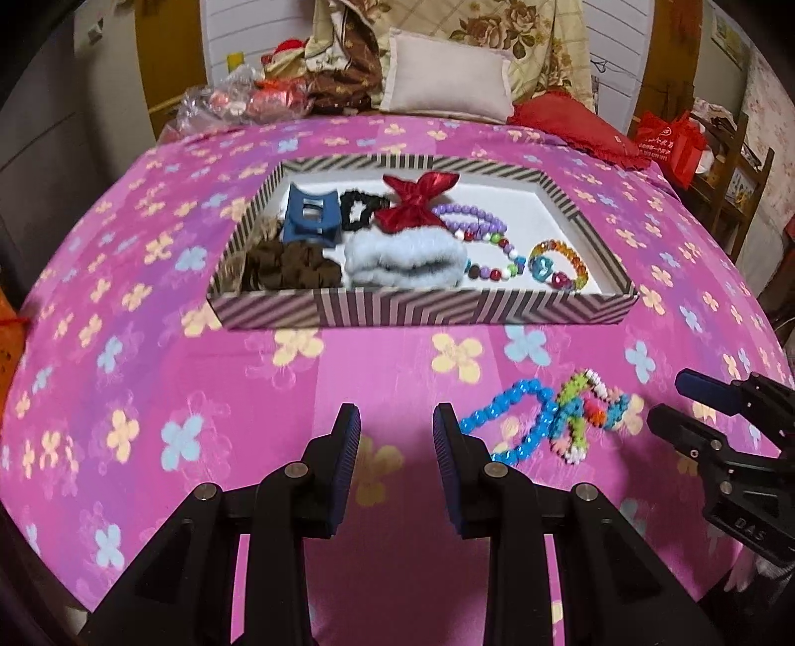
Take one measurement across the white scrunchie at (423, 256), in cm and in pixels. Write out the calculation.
True span ≈ 8.3 cm
Opposite edges: (345, 257), (466, 257)
Apparent span = 466 - 345 = 121 px
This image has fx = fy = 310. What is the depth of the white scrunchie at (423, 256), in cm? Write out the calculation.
Depth = focal length * true span / apparent span = 310 * 8.3 / 121 = 21.3 cm
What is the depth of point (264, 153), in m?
0.426
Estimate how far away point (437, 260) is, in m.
0.204
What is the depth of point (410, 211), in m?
0.268
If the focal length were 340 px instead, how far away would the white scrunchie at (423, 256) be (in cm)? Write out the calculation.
Depth = focal length * true span / apparent span = 340 * 8.3 / 121 = 23.3 cm
